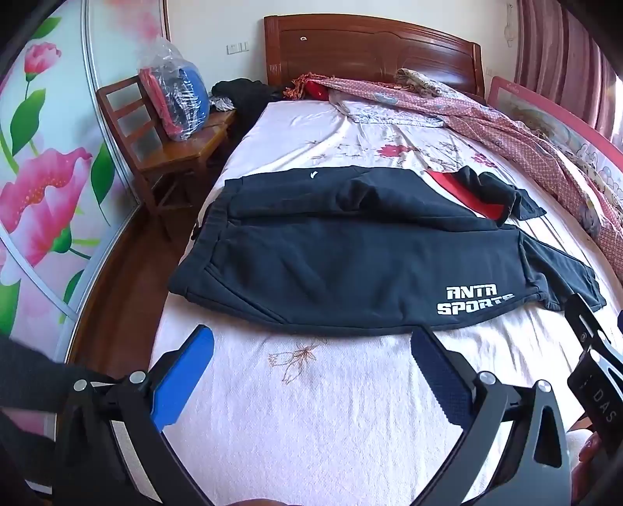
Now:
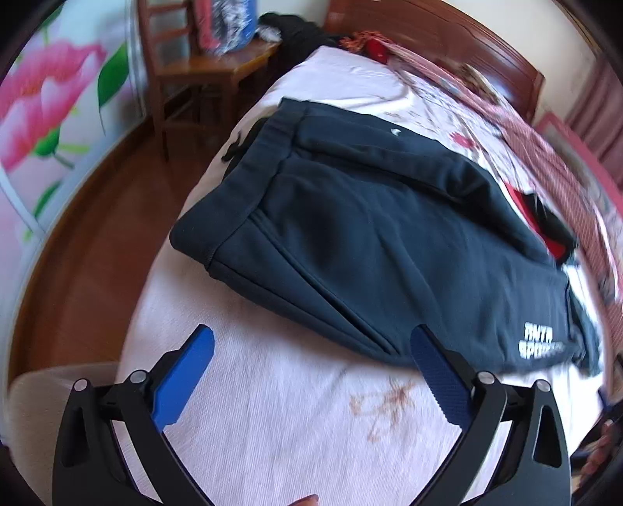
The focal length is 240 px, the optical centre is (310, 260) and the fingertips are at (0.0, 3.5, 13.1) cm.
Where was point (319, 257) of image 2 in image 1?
[243, 281]
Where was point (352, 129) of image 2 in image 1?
[267, 191]
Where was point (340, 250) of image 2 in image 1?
[254, 274]
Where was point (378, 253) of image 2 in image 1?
[281, 270]
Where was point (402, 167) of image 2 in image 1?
[299, 208]
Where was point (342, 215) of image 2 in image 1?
[254, 254]
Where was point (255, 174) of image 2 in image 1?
[205, 244]
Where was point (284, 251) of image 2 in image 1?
[223, 282]
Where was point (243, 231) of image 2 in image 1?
[201, 276]
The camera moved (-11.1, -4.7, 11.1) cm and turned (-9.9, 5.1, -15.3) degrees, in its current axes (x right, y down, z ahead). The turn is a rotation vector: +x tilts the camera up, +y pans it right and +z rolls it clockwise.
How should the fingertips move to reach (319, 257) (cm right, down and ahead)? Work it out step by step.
Same point in image 1: (243, 281)
Lens distortion: small
Without the rotation = (243, 281) rotated by (9.9, -5.1, 15.3) degrees = (221, 218)
Shift in x = 221 - 319 = -98 px
Pixels from centre = 221 - 310 = -89 px
Depth = (focal length · move right - pixels from centre · move ahead) / shift = (240 · (-11.1) - (-89) · 11.1) / (-98) = (-2664 - (-987.9)) / (-98) = -1676.1 / (-98) = 17.1 cm
Right of the camera = (x - centre x) · depth / focal length = (319 - 310) · 17.1 / 240 = 0.6 cm
Down from the camera = (y - centre y) · depth / focal length = (257 - 260) · 17.1 / 240 = -0.2 cm
From the fingertips = (right, down, depth) - fingertips = (0.6, -0.2, 17.1) - (0.0, 3.5, 13.1) = (0.6, -3.7, 4.0) cm
Between the fingers? no
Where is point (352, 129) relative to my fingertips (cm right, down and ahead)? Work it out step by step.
Same point in image 1: (267, 191)
Lens distortion: too large to triangulate
Estimated depth ≈ 24.0 cm
Right of the camera ≈ 4.7 cm
Down from the camera ≈ -15.0 cm
From the fingertips = (right, down, depth) - fingertips = (4.7, -15.0, 24.0) - (0.0, 3.5, 13.1) = (4.7, -18.5, 10.9) cm
Between the fingers? no
